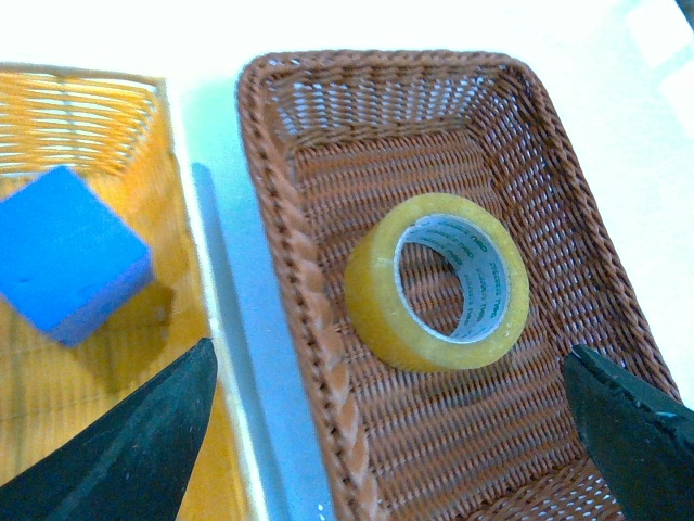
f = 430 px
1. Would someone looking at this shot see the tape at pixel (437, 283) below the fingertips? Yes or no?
no
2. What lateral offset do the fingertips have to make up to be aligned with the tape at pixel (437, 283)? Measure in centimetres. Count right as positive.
+6.0
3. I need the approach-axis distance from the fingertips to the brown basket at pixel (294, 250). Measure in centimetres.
13.1
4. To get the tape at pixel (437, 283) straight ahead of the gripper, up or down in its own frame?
down
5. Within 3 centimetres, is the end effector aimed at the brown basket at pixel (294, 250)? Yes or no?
no
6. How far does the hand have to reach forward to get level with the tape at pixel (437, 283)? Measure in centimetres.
19.7
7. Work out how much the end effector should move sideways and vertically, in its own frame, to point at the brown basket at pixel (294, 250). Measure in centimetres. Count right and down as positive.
(-3.7, +4.1)
